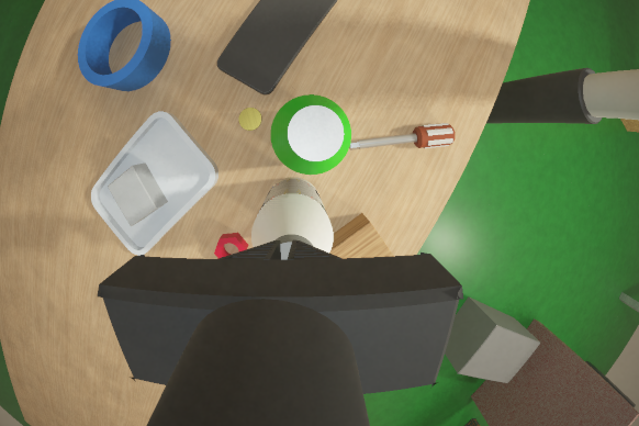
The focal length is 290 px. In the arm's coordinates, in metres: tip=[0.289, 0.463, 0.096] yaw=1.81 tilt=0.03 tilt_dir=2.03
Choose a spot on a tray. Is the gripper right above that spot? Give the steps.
Tray: at (169, 170)
Where the gripper would land: (287, 247)
Error right in the picture ≈ -0.135 m
Error up in the picture ≈ 0.031 m
Picture right, in the arm's axes = (cos(yaw), sin(yaw)) = (cos(1.81), sin(1.81)) = (-0.237, 0.972)
Picture up, in the arm's axes = (-sin(yaw), cos(yaw)) = (-0.972, -0.237)
Move = error right * picture right + error up * picture up = -0.135 * (-0.237, 0.972) + 0.031 * (-0.972, -0.237) = (0.002, -0.139) m
New position = tip + move = (0.289, 0.463) + (0.002, -0.139) = (0.291, 0.324) m
Distance to move = sqrt(0.002^2 + (-0.139)^2) = 0.139 m
Lined up (within 0.02 m)? 0.139 >= 0.02, so no
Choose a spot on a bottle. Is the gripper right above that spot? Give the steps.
Bottle: at (292, 216)
Where the gripper would land: (287, 247)
Error right in the picture ≈ 0.002 m
Error up in the picture ≈ 0.009 m
Picture right, in the arm's axes = (cos(yaw), sin(yaw)) = (cos(1.81), sin(1.81)) = (-0.237, 0.972)
Picture up, in the arm's axes = (-sin(yaw), cos(yaw)) = (-0.972, -0.237)
Move = error right * picture right + error up * picture up = 0.002 * (-0.237, 0.972) + 0.009 * (-0.972, -0.237) = (-0.009, 0.000) m
New position = tip + move = (0.289, 0.463) + (-0.009, 0.000) = (0.280, 0.463) m
Distance to move = sqrt((-0.009)^2 + 0.000^2) = 0.009 m
Lined up (within 0.02 m)? 0.009 < 0.02, so yes
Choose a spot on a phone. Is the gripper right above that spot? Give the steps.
Phone: at (277, 31)
Where the gripper would land: (287, 247)
Error right in the picture ≈ -0.011 m
Error up in the picture ≈ 0.174 m
Picture right, in the arm's axes = (cos(yaw), sin(yaw)) = (cos(1.81), sin(1.81)) = (-0.237, 0.972)
Picture up, in the arm's axes = (-sin(yaw), cos(yaw)) = (-0.972, -0.237)
Move = error right * picture right + error up * picture up = -0.011 * (-0.237, 0.972) + 0.174 * (-0.972, -0.237) = (-0.167, -0.052) m
New position = tip + move = (0.289, 0.463) + (-0.167, -0.052) = (0.122, 0.411) m
Distance to move = sqrt((-0.167)^2 + (-0.052)^2) = 0.175 m
Lined up (within 0.02 m)? 0.175 >= 0.02, so no
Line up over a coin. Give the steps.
Coin: at (249, 119)
Where the gripper would land: (287, 247)
Error right in the picture ≈ -0.041 m
Error up in the picture ≈ 0.080 m
Picture right, in the arm's axes = (cos(yaw), sin(yaw)) = (cos(1.81), sin(1.81)) = (-0.237, 0.972)
Picture up, in the arm's axes = (-sin(yaw), cos(yaw)) = (-0.972, -0.237)
Move = error right * picture right + error up * picture up = -0.041 * (-0.237, 0.972) + 0.080 * (-0.972, -0.237) = (-0.068, -0.059) m
New position = tip + move = (0.289, 0.463) + (-0.068, -0.059) = (0.221, 0.404) m
Distance to move = sqrt((-0.068)^2 + (-0.059)^2) = 0.090 m
Lined up before the move (within 0.02 m)? 0.090 >= 0.02, so no
